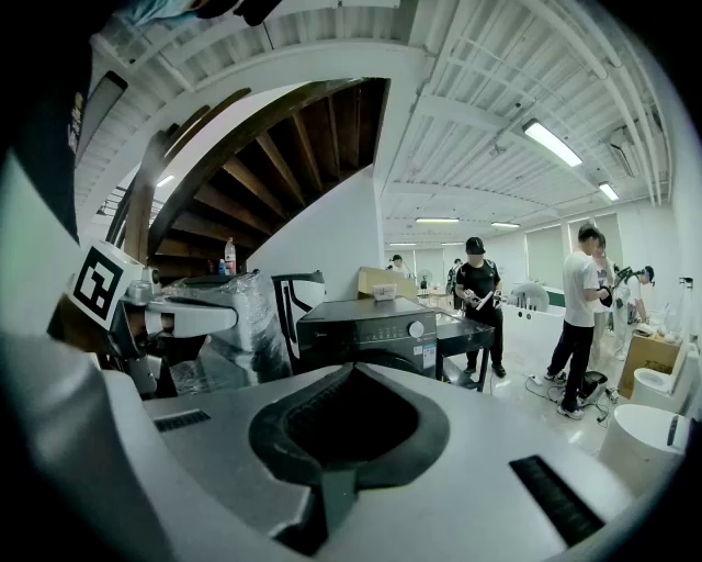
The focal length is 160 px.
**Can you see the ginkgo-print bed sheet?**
no

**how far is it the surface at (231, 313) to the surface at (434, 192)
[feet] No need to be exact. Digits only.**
12

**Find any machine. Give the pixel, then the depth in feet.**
(373, 326), 2 ft

